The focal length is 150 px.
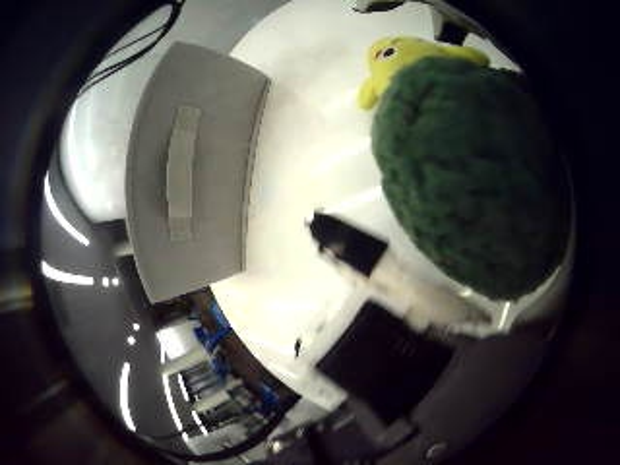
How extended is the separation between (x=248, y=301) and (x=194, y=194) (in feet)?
0.702

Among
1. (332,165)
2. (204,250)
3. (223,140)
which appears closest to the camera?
(332,165)

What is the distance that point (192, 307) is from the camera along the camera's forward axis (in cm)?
454.9

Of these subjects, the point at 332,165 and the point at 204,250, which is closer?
the point at 332,165

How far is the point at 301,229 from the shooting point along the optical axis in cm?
15.1

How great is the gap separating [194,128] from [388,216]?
0.207m

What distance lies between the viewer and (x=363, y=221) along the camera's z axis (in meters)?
0.112

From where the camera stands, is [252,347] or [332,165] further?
[252,347]

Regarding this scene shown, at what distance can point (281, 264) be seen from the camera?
0.176 meters

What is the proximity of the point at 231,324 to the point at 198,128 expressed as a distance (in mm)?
490

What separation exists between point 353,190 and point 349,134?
4.9 centimetres

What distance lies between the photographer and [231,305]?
321mm

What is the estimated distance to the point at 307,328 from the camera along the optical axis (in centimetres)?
16.6

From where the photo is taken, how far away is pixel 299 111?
0.133 m

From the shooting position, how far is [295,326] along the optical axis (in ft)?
0.587

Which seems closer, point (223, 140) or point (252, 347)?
point (223, 140)

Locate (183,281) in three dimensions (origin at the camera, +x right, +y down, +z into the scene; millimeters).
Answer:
(-172, 74, 150)

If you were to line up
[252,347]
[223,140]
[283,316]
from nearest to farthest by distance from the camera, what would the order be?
[223,140] → [283,316] → [252,347]

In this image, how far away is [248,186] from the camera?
0.644ft

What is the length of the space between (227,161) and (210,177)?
0.030 meters

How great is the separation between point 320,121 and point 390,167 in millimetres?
129

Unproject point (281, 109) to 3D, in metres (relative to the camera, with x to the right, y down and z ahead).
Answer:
(-0.034, -0.148, 0.147)

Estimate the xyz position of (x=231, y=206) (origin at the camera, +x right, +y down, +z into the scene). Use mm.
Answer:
(-108, -30, 186)
